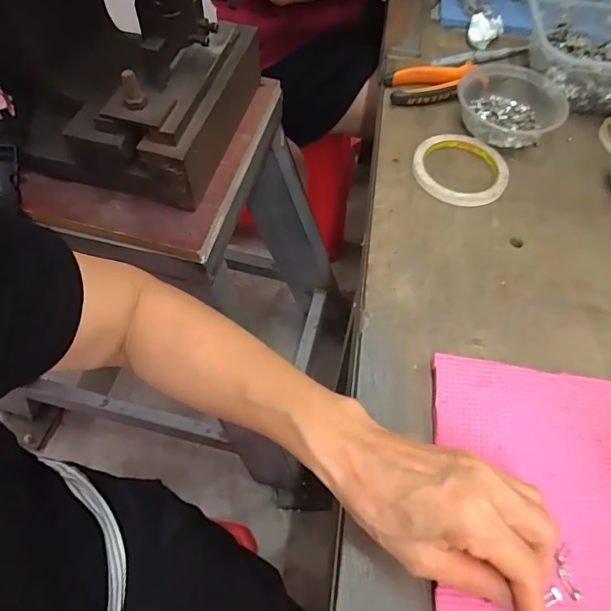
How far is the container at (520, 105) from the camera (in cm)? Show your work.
Edge pixels: (459, 105), (568, 105)
Actual size ≈ 12.4 cm
Apparent size = 568 - 459 = 109 px
Focal length ≈ 480 px
Depth = focal length · actual size / apparent size = 480 · 12.4 / 109 = 54.6 cm
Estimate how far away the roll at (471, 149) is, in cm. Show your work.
Edge pixels: (412, 171), (509, 171)
Actual size ≈ 10.2 cm
Apparent size = 509 - 412 = 97 px
Depth = focal length · actual size / apparent size = 480 · 10.2 / 97 = 50.5 cm
